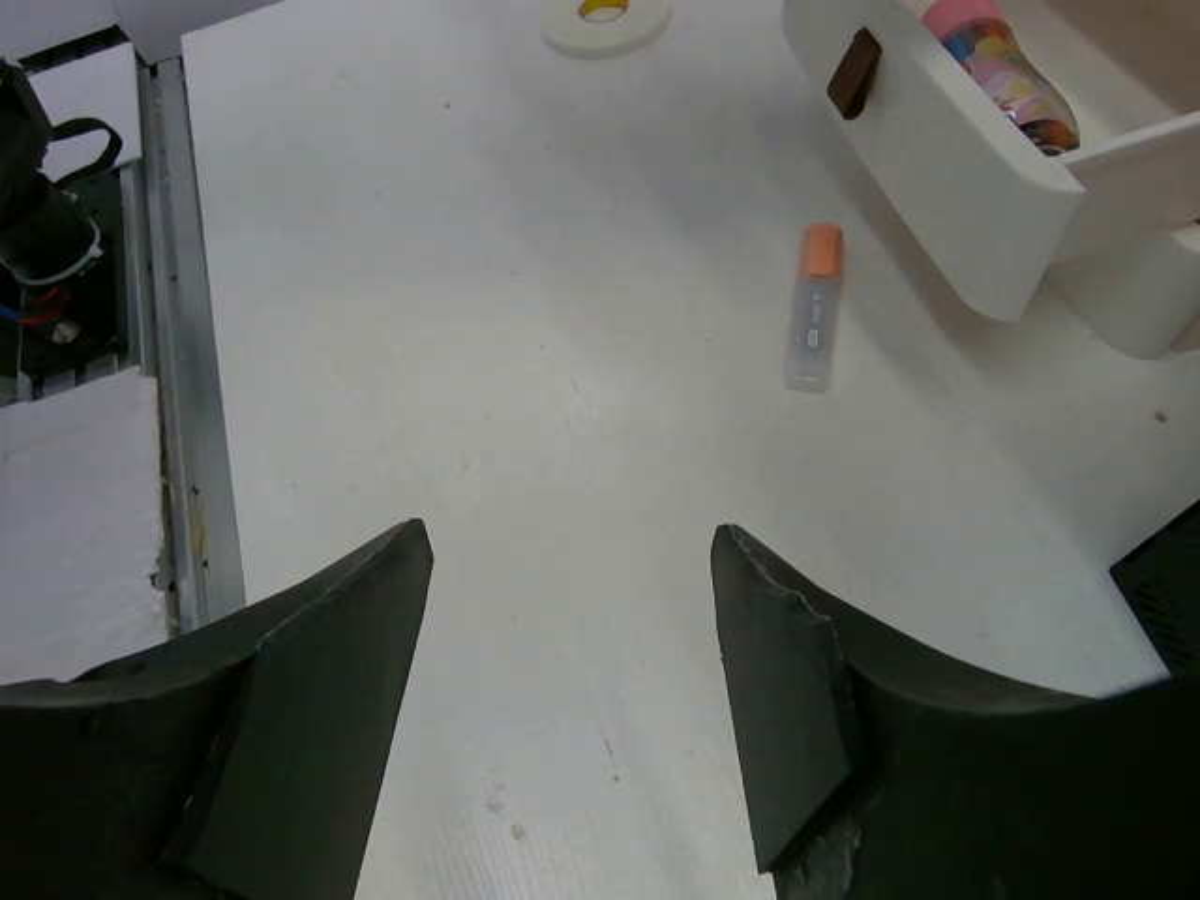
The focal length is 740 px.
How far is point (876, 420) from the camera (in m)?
0.394
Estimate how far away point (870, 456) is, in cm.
38.5
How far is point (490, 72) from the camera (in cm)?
59.8
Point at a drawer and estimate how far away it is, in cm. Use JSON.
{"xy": [994, 207], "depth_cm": 29.5}
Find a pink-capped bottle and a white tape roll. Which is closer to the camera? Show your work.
Pink-capped bottle: at (972, 29), depth ≈ 35.2 cm
White tape roll: at (582, 36), depth ≈ 59.7 cm
Comparison: 35.2 < 59.7
Closer to the camera: pink-capped bottle
